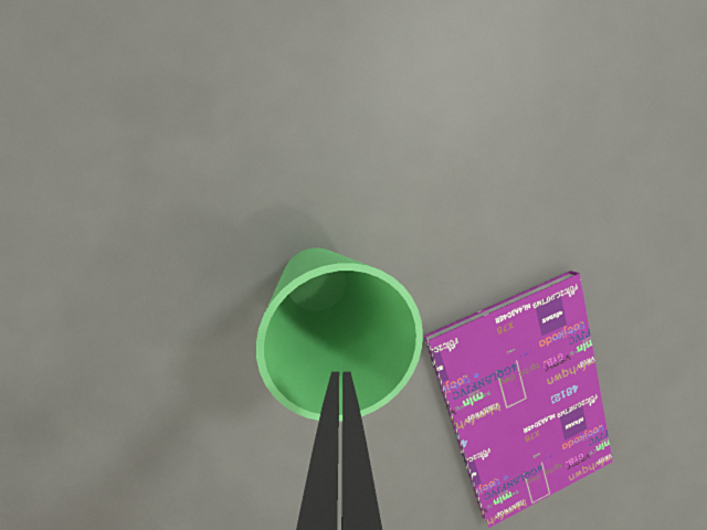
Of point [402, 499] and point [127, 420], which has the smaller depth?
point [127, 420]
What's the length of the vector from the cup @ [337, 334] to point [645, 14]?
342 mm
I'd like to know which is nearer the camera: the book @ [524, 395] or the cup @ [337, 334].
the cup
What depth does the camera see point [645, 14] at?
264 mm
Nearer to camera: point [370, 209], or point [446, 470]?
point [370, 209]
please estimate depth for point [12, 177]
200 mm
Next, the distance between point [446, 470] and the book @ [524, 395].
99 mm
